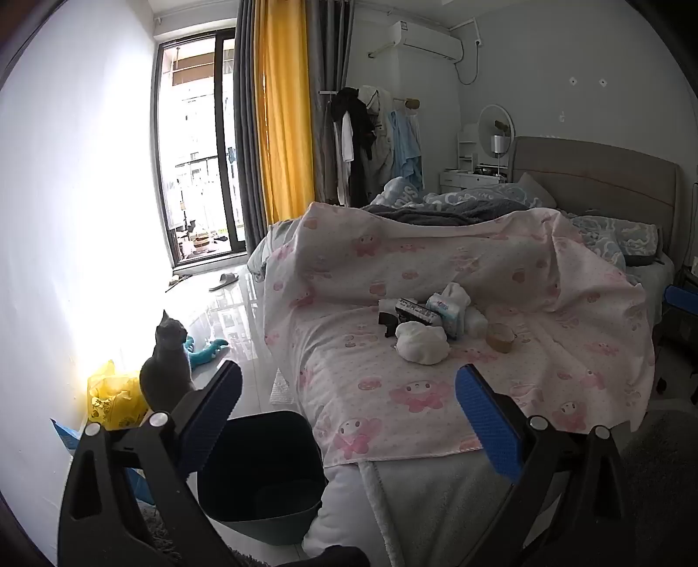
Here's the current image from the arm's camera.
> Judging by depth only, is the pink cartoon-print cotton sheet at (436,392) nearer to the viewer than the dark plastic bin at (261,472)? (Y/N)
Y
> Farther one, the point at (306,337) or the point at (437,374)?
the point at (306,337)
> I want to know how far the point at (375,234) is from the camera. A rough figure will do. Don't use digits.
twenty-one inches
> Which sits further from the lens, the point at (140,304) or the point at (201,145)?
the point at (201,145)
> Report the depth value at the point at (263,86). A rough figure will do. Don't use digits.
sixty-one inches
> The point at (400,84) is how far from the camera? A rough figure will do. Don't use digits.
seventy-eight inches
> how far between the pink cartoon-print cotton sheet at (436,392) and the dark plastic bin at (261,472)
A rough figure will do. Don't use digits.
twenty inches
